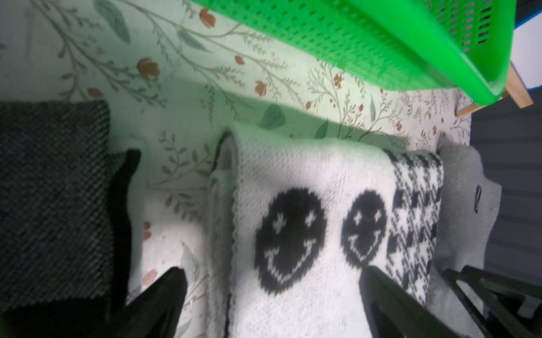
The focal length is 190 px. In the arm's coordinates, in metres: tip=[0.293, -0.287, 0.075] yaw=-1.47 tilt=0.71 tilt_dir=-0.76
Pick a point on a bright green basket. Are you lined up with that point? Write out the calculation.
Bright green basket: at (409, 45)
Spot straight below the gripper: (258, 264)
Offset right in the picture ≈ 0.061 m
Offset up in the picture ≈ 0.108 m
Picture right, in the arm's axes = (cos(yaw), sin(yaw)) = (cos(-1.47), sin(-1.47)) = (0.101, -0.995)
Picture up, in the arm's axes = (-sin(yaw), cos(yaw)) = (0.995, 0.101)
Move = offset right × picture right + offset up × picture up = 0.061 × (0.101, -0.995) + 0.108 × (0.995, 0.101) = (0.114, -0.050) m
Goal = tip + move = (0.293, -0.287) + (0.114, -0.050) = (0.407, -0.337) m
Length of the move = √(0.114² + (-0.050)²) = 0.124 m
Lined up (within 0.02 m)? 0.124 ≥ 0.02, so no
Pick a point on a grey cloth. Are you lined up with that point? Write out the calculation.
Grey cloth: at (57, 230)
Spot straight below the gripper: (258, 264)
Offset right in the picture ≈ -0.082 m
Offset up in the picture ≈ 0.027 m
Picture right, in the arm's axes = (cos(yaw), sin(yaw)) = (cos(-1.47), sin(-1.47)) = (0.101, -0.995)
Picture up, in the arm's axes = (-sin(yaw), cos(yaw)) = (0.995, 0.101)
Move = offset right × picture right + offset up × picture up = -0.082 × (0.101, -0.995) + 0.027 × (0.995, 0.101) = (0.019, 0.084) m
Goal = tip + move = (0.293, -0.287) + (0.019, 0.084) = (0.312, -0.203) m
Length of the move = √(0.019² + 0.084²) = 0.086 m
Lined up (within 0.02 m)? 0.086 ≥ 0.02, so no
